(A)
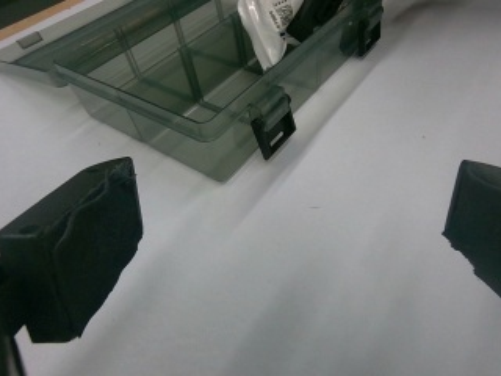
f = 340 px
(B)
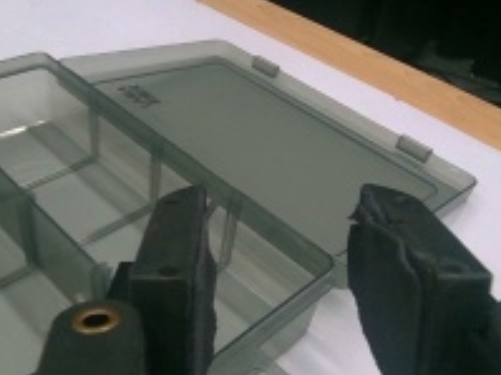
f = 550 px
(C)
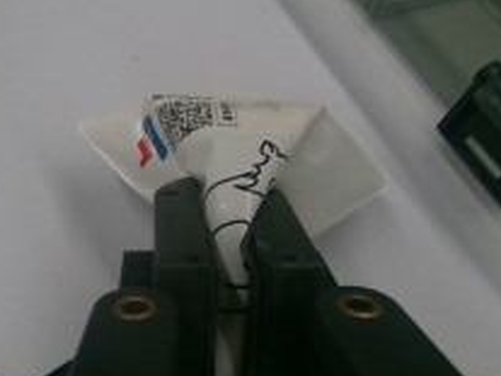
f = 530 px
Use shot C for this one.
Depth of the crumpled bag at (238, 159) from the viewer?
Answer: 0.09 metres
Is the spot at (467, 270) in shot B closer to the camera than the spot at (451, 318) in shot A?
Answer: yes
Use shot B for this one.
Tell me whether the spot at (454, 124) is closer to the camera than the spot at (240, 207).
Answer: no
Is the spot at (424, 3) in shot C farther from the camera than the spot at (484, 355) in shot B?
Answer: yes
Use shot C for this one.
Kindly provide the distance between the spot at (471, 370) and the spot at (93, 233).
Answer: 0.09 metres
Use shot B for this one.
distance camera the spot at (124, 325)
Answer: 0.07 metres
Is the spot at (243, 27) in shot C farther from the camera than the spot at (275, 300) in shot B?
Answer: no
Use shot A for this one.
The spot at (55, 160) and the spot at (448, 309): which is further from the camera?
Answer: the spot at (55, 160)
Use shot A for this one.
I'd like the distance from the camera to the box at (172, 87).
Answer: 0.21 metres
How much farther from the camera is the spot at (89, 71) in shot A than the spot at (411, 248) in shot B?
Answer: 0.15 metres
